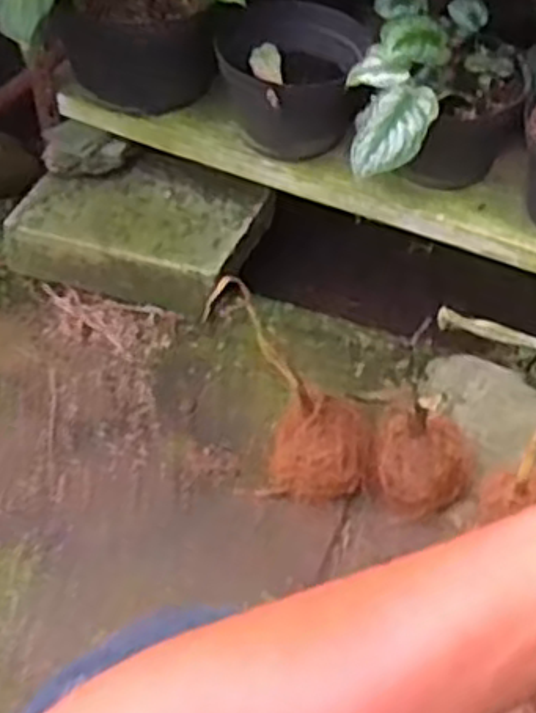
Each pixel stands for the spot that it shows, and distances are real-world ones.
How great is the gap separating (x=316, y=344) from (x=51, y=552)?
350 millimetres

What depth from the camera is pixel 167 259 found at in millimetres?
1096

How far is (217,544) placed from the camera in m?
0.978

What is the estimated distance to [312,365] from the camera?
1.102 m

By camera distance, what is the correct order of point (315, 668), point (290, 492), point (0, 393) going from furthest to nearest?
point (0, 393), point (290, 492), point (315, 668)

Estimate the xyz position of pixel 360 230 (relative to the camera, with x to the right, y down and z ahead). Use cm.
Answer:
(11.8, -16.2, 118.6)

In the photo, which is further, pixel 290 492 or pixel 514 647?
pixel 290 492

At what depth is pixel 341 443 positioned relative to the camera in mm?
940

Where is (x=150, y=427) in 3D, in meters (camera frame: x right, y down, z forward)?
(-0.121, 0.069, 1.048)

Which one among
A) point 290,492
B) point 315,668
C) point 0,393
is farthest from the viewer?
point 0,393

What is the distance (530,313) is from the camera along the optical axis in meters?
1.200

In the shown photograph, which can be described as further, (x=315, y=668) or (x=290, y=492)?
(x=290, y=492)

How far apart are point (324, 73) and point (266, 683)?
3.248ft

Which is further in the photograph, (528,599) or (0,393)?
(0,393)

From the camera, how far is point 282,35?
1.171 meters

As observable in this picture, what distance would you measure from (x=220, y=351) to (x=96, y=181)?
26.0 cm

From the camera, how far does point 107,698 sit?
354 millimetres

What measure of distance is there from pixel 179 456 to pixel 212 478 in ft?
0.144

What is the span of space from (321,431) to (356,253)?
32.9 centimetres

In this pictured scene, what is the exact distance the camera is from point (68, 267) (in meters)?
1.152

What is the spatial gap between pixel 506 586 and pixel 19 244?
901mm

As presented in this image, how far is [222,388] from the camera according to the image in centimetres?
108.5

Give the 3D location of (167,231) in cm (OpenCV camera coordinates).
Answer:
(-11.7, -15.0, 112.4)
